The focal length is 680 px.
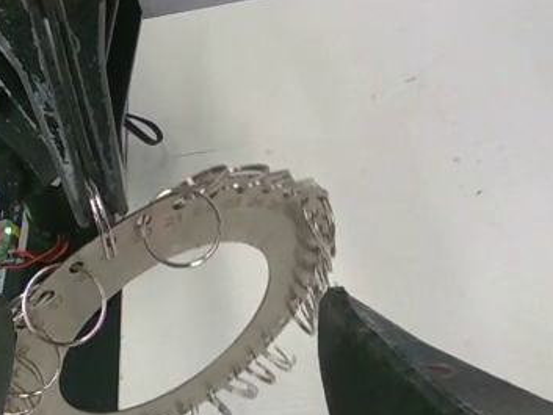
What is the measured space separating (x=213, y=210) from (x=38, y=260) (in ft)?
1.231

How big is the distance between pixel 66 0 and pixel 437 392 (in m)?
0.131

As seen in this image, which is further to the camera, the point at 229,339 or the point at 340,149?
the point at 340,149

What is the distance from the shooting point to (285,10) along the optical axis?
27.54 inches

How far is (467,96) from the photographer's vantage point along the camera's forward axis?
0.597 m

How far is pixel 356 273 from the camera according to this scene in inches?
19.57

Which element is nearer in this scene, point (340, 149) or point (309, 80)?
point (340, 149)

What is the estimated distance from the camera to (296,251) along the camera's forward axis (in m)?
0.202

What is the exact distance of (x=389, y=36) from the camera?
65.6 centimetres

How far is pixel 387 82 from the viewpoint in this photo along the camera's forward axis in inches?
24.32

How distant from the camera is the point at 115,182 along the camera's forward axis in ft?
0.611

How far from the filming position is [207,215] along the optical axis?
192 mm

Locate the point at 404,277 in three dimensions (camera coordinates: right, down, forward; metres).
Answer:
(0.087, 0.050, 0.491)

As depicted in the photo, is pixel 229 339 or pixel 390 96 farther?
pixel 390 96

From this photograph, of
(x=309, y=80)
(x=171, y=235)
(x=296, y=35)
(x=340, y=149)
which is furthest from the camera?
(x=296, y=35)

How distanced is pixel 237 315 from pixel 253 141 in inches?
6.74

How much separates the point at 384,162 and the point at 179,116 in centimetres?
18.9

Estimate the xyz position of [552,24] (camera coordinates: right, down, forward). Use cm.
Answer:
(23.8, -16.0, 64.1)

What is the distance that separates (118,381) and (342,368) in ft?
1.187

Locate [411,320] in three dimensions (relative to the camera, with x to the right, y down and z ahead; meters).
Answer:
(0.088, 0.076, 0.470)

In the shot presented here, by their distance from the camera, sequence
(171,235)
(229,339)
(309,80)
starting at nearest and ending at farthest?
(171,235), (229,339), (309,80)

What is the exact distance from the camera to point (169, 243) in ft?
0.632

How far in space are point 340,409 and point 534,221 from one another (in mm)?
417
